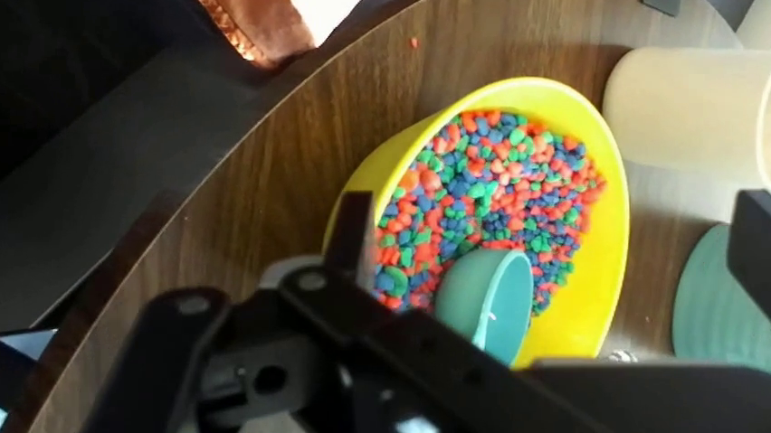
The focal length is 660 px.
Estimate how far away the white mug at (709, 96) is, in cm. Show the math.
Real size ≈ 7.5 cm
Opposite edges: (706, 172), (711, 48)
Size in the image = √((711 - 706)² + (172 - 48)²) = 124 px
Distance from the camera = focal length × real size / size in the image = 660 × 7.5 / 124 = 39.9 cm
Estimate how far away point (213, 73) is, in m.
0.925
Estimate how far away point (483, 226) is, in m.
0.323
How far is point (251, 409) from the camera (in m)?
0.114
